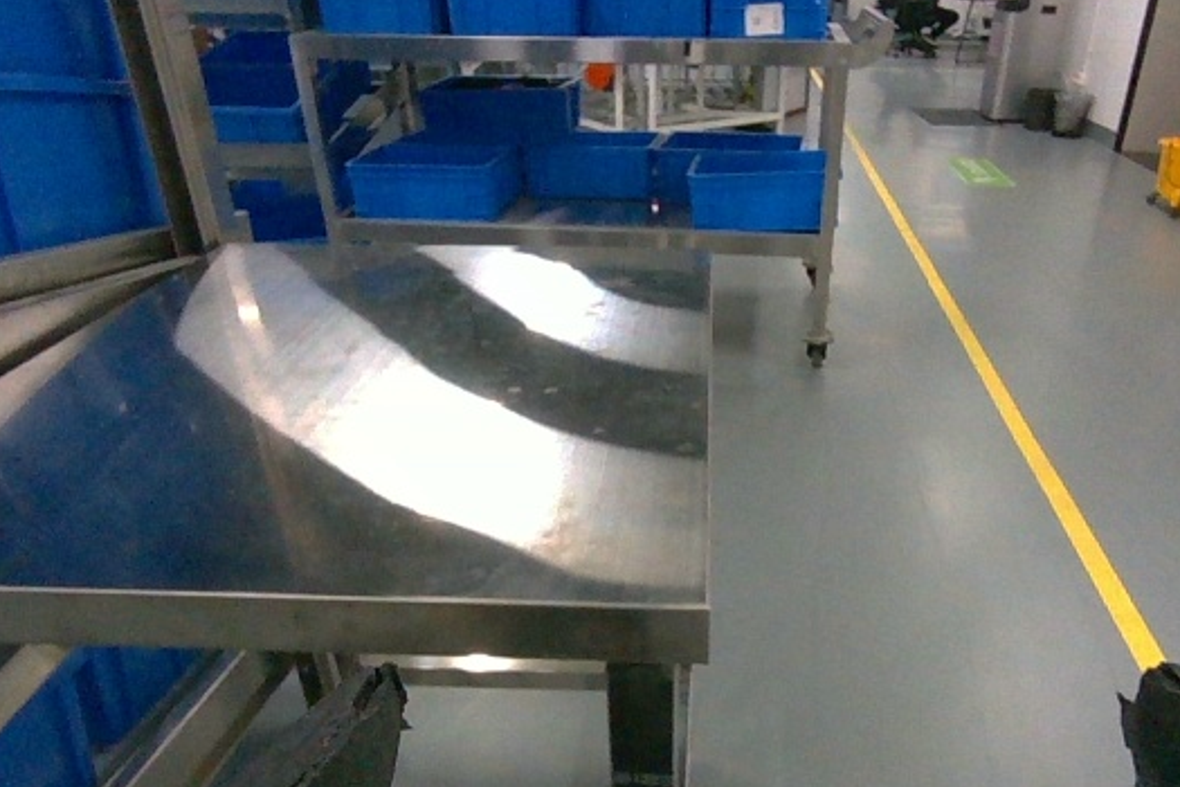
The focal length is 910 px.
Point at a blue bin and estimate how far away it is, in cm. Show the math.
Position in the image: (612, 16)
Edges: (585, 2), (707, 6)
Size in the image = √((707 − 585)² + (6 − 2)²) = 122 px
Physical size ≈ 32.1 cm
Distance from the camera = focal length × physical size / size in the image = 910 × 32.1 / 122 = 239.4 cm
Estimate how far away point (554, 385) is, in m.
0.68
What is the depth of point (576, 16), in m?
2.38
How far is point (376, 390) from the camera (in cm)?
67.3
